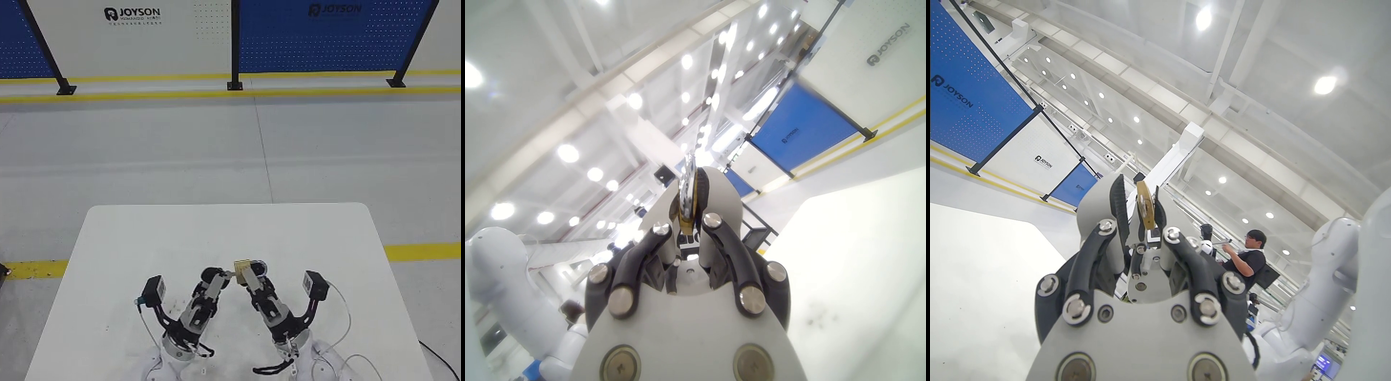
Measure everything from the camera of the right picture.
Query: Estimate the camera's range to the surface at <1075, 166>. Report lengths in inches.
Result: It's roughly 137.4 inches from the lens.
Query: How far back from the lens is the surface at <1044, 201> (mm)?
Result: 3282 millimeters or so.
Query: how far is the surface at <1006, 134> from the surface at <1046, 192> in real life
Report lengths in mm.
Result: It comes to 1528 millimeters.
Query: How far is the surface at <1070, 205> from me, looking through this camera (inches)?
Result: Its depth is about 179.5 inches.
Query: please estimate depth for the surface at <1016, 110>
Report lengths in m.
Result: Maybe 1.939 meters.
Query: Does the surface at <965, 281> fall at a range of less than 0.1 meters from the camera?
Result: No.
